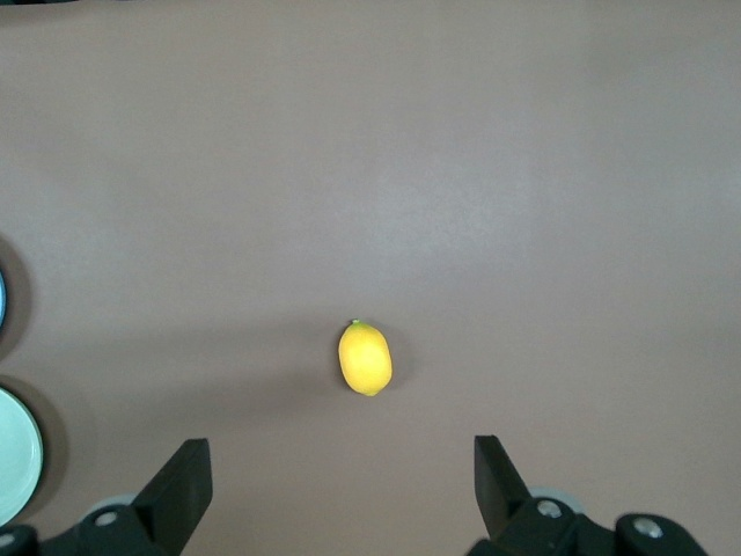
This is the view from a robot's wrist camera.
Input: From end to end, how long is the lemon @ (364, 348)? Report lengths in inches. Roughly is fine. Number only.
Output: 3
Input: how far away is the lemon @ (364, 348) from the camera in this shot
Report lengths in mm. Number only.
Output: 526
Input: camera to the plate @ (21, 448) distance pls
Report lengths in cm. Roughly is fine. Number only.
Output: 54
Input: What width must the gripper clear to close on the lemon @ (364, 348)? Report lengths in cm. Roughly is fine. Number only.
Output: 6
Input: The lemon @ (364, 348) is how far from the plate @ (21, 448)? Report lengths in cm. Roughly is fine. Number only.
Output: 44
